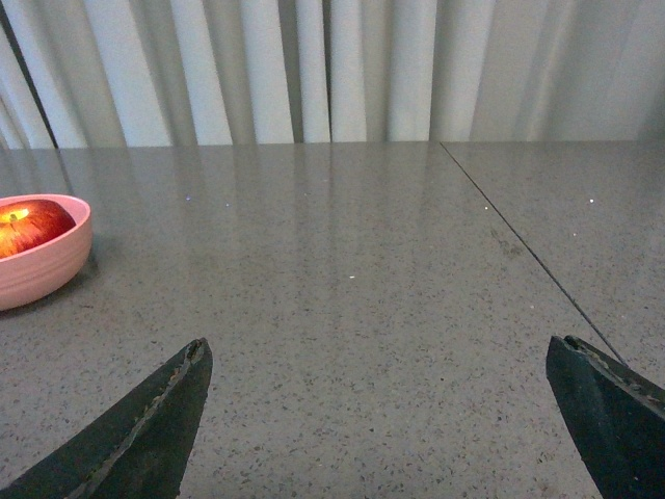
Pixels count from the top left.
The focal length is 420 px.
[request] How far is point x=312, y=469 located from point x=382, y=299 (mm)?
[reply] 146 millimetres
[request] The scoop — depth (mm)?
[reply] I don't see a scoop.
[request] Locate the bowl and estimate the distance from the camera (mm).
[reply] x=35, y=264, 284 millimetres
